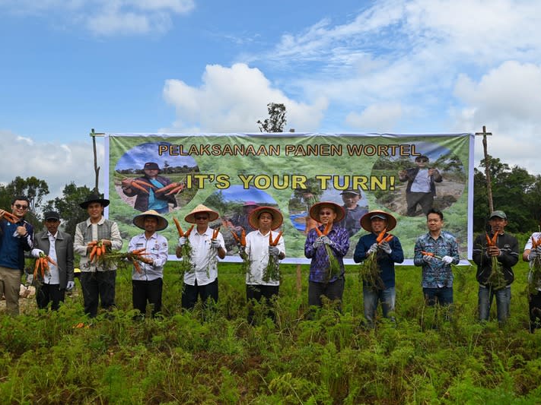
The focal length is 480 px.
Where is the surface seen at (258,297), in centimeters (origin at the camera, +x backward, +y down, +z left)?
(-629, 125, 16)

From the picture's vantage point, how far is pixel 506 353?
4859mm

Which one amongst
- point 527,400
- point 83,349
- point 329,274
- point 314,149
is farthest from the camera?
point 314,149

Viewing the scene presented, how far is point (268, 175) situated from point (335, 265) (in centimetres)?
300

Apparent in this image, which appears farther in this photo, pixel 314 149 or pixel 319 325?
pixel 314 149

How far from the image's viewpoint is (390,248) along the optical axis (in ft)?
18.9

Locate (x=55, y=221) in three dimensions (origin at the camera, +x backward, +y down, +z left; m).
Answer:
(-6.37, 0.25, 2.83)

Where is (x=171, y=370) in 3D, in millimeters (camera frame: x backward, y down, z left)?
(-4392, 1536, 903)

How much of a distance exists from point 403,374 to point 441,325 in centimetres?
121

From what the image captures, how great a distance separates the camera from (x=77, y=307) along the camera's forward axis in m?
5.44

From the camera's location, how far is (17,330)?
5.05m

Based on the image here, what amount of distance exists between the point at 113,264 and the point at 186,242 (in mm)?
969

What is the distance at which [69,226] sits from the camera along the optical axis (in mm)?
23150

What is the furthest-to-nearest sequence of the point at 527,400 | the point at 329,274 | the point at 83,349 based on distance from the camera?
the point at 329,274
the point at 83,349
the point at 527,400

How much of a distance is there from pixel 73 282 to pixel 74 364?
226 cm

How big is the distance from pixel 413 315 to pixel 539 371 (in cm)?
236

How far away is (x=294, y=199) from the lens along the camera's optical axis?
8.29 m

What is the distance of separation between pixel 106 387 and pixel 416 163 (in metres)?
6.15

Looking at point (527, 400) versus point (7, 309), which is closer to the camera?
point (527, 400)

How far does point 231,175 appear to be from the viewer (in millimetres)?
8389

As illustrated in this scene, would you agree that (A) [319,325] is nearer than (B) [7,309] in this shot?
Yes

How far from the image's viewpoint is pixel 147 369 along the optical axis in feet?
13.8

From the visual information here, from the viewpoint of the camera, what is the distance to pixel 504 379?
4.14 m
